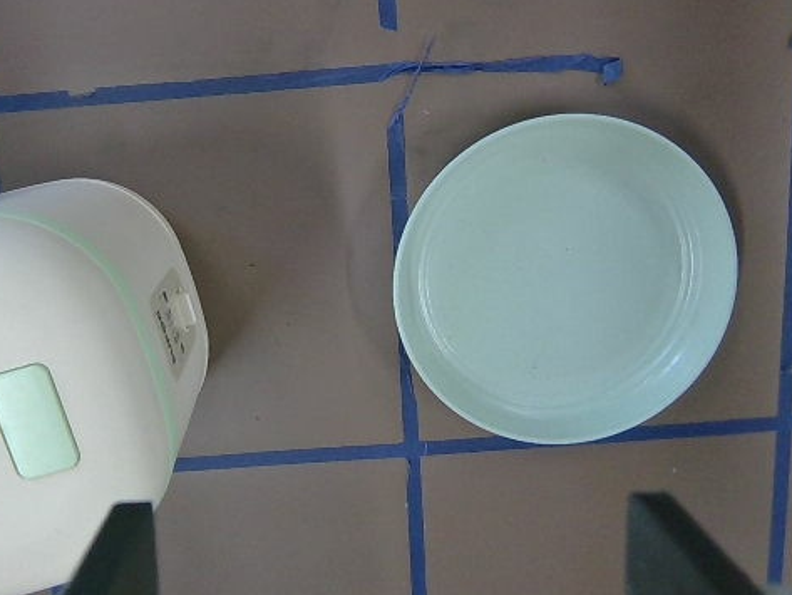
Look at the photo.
> If this photo were rotated 90 degrees counterclockwise, would the pale green button at <25, 401> end up nearer the bottom or top?
[A] top
[B] bottom
[B]
> If the pale green button at <25, 401> gets towed away from the middle of the image, which side goes first, left or right?
[A] right
[B] left
[B]
